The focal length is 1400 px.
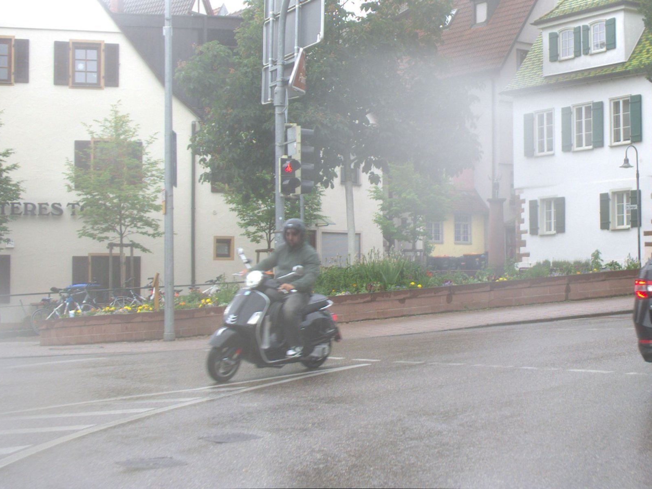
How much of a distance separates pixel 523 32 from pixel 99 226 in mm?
30059

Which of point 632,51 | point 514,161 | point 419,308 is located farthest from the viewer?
point 514,161

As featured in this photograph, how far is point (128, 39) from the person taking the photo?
40523mm

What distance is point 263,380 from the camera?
14.2m

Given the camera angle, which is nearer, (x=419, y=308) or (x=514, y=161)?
(x=419, y=308)

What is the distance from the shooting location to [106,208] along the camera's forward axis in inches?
1447

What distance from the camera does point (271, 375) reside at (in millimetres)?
14439

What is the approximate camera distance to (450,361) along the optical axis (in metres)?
14.7

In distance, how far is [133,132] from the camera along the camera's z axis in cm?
3786

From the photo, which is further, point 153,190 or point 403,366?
point 153,190

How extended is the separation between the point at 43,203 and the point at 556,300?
62.9ft

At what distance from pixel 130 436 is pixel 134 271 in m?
27.5

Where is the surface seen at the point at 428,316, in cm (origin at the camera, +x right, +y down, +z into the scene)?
(176, 123, 2399)

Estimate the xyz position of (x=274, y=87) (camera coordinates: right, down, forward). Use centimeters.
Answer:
(-84, -254, 2266)

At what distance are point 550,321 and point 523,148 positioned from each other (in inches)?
1631

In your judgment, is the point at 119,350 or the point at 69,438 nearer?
the point at 69,438

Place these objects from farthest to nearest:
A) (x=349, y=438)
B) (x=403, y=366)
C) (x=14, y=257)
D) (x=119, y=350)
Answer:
1. (x=14, y=257)
2. (x=119, y=350)
3. (x=403, y=366)
4. (x=349, y=438)

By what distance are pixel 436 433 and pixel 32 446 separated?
2.78m

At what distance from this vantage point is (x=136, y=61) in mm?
40581

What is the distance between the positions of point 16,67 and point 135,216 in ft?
29.2

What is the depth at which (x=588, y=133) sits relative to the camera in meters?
51.4

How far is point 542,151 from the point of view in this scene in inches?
2090

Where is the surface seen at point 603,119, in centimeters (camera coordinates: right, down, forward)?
(1009, -451, 5070)
